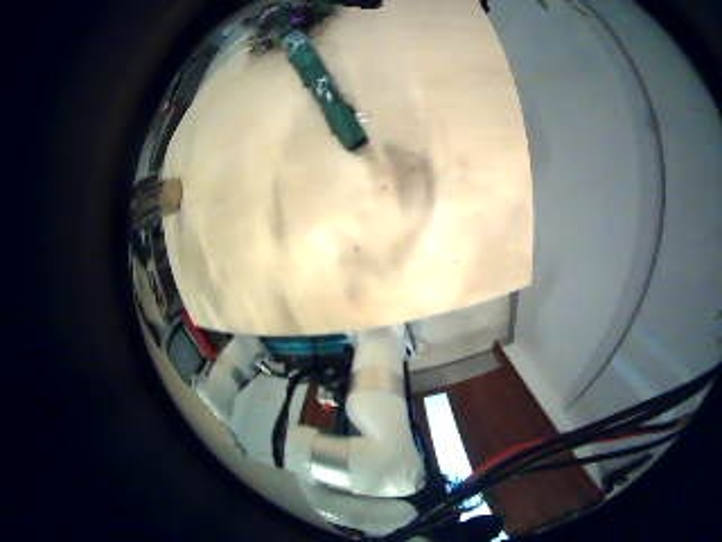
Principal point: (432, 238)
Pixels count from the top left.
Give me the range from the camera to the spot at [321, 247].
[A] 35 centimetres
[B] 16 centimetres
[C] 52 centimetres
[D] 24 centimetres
D
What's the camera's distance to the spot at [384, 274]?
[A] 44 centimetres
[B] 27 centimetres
B
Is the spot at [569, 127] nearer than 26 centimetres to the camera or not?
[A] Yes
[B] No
B
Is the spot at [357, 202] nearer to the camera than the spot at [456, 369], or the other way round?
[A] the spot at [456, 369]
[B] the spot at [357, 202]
B
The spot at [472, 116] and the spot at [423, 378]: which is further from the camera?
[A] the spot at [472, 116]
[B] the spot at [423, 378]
B
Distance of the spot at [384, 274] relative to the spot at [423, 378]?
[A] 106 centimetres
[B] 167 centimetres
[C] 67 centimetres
B
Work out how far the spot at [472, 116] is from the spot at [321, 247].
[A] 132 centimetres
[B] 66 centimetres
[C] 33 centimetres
C
